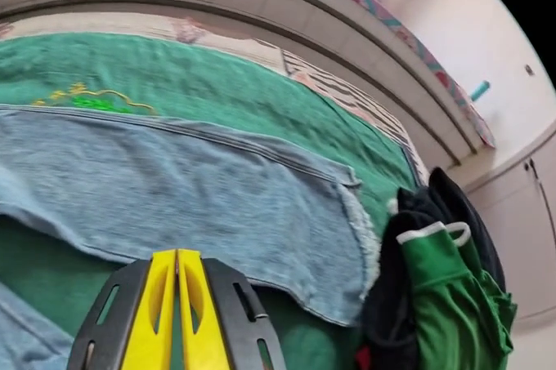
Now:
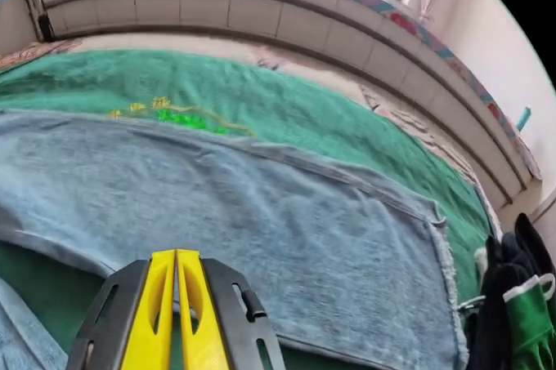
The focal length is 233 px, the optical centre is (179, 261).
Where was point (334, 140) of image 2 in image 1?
[235, 107]
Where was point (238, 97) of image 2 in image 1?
[147, 76]
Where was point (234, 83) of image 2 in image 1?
[145, 62]
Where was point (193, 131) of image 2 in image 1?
[105, 112]
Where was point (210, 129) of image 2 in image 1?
[118, 109]
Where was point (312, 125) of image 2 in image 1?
[215, 96]
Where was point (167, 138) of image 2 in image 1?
[81, 122]
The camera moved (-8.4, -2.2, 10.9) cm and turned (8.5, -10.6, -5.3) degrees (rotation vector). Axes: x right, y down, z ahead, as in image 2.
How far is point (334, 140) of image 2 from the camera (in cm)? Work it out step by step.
In image 1: (235, 107)
Lens distortion: too large to triangulate
Depth by eye ~ 43.0 cm
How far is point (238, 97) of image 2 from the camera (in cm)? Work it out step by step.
In image 1: (147, 76)
Lens distortion: too large to triangulate
Depth by eye ~ 47.7 cm
